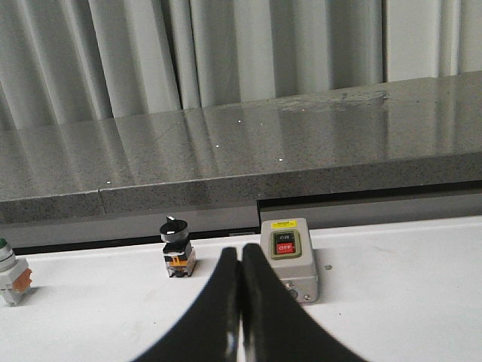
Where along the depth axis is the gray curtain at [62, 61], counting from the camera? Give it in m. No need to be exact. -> 1.13 m
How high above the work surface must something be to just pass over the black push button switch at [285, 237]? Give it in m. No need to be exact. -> 0.05 m
